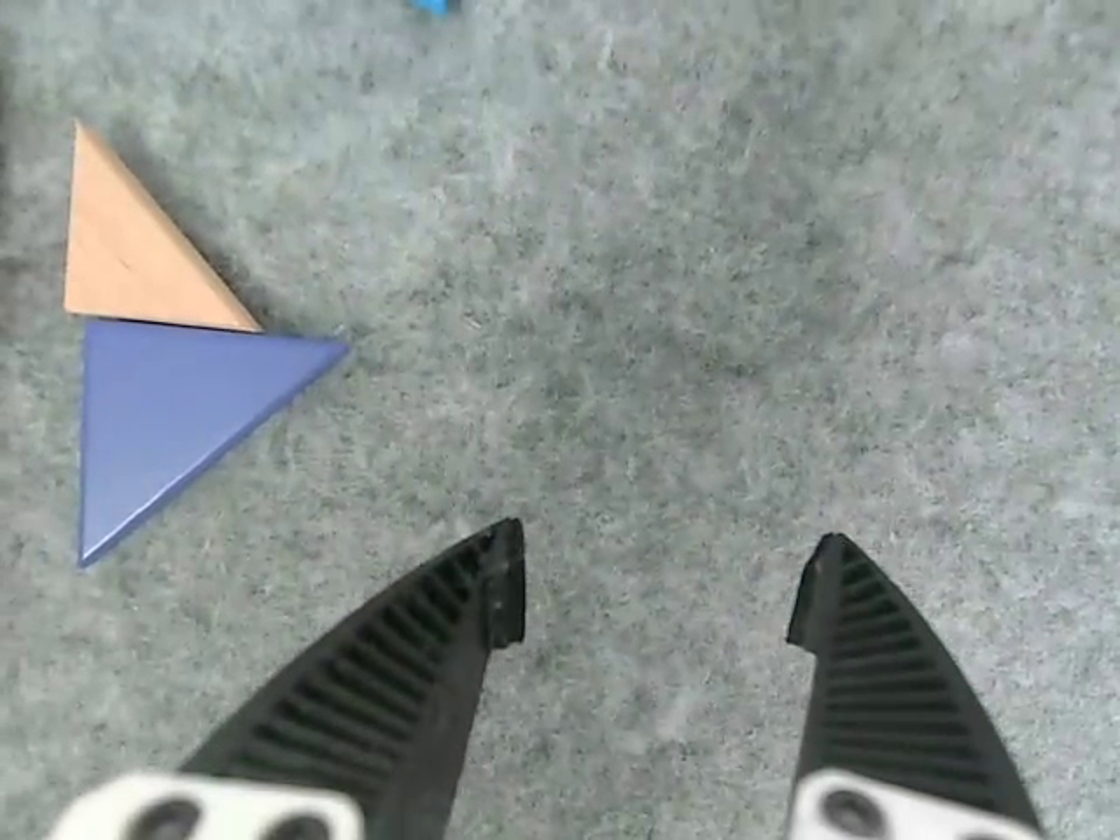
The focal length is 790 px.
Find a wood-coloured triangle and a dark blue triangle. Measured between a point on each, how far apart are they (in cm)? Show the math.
Wood-coloured triangle: at (132, 244), depth ≈ 14.6 cm
Dark blue triangle: at (168, 412), depth ≈ 15.1 cm
Difference across the image ≈ 3.1 cm
Depth difference = 15.1 - 14.6 = 0.5 cm
Total distance = √(difference across the image² + depth difference²) = √(3.1² + 0.5²) = 3.1 cm
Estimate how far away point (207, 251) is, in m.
0.156
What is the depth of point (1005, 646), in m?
0.189
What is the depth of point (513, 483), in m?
0.169
